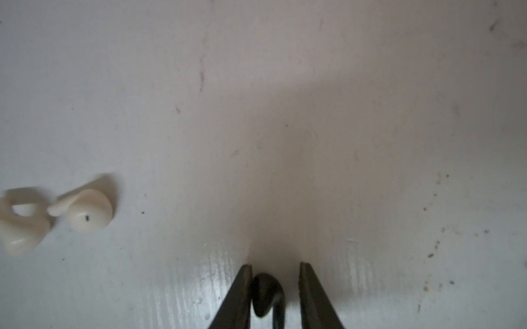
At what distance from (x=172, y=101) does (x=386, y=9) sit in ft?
0.339

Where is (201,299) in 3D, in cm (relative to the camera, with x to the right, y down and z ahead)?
(-3.1, 6.4, 10.2)

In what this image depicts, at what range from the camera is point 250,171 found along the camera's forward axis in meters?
0.095

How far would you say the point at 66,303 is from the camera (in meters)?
0.106

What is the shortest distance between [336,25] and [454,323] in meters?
0.144

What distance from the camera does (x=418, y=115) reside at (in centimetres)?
8.6

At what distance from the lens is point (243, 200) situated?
0.316 feet

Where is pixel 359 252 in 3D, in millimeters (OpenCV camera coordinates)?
(47, 40, 94)

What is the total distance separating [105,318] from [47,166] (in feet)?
0.248

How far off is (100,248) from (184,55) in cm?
9.6

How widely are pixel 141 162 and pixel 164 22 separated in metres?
0.060

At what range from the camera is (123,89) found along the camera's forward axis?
0.095 meters

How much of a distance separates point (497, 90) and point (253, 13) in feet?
0.374

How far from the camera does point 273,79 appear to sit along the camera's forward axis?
0.295ft

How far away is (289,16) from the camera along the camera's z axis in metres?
0.087

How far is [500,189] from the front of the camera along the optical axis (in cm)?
8.4

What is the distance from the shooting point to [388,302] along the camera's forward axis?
94 millimetres

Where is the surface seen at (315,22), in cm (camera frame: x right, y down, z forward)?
(2.3, -6.0, 8.7)

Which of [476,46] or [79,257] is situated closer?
[476,46]
